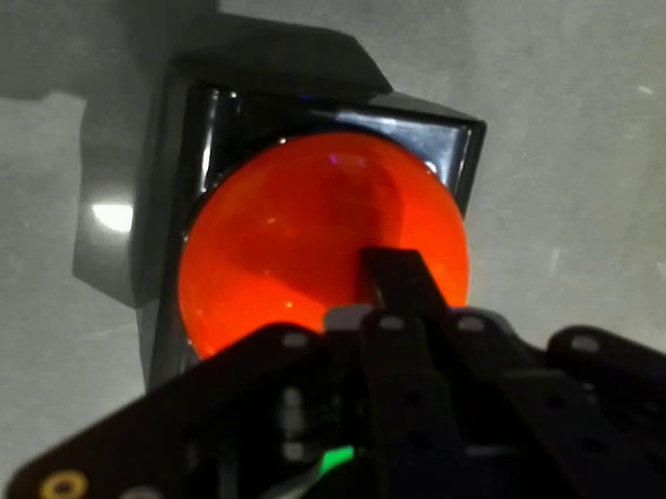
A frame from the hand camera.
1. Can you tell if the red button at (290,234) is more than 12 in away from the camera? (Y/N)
N
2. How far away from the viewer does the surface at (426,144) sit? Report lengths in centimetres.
21.1
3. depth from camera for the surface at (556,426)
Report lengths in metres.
0.096
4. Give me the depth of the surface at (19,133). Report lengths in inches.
9.7
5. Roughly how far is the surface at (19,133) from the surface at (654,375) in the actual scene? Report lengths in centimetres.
22.1
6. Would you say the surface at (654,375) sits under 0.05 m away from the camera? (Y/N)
N
